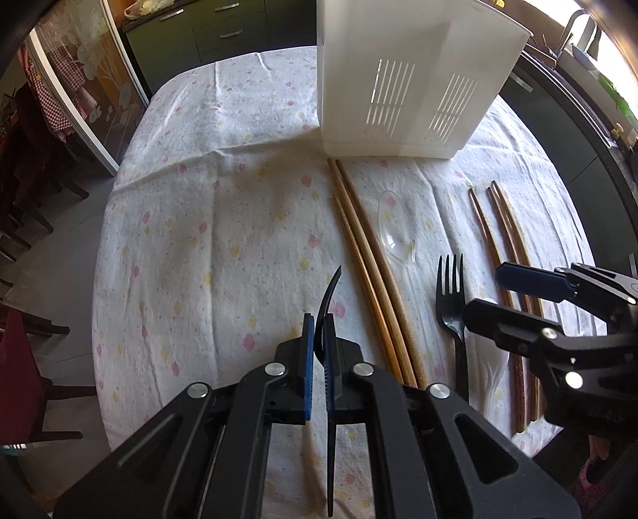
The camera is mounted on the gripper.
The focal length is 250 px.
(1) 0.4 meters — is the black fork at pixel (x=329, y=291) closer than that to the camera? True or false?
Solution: true
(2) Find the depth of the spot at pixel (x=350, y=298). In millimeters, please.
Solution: 156 millimeters
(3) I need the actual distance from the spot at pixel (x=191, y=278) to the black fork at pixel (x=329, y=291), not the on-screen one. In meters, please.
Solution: 0.097 meters
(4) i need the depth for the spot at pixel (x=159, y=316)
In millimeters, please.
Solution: 147 millimeters
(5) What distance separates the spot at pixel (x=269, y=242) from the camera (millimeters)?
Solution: 167 millimeters
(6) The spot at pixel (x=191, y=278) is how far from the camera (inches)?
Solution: 6.2 inches
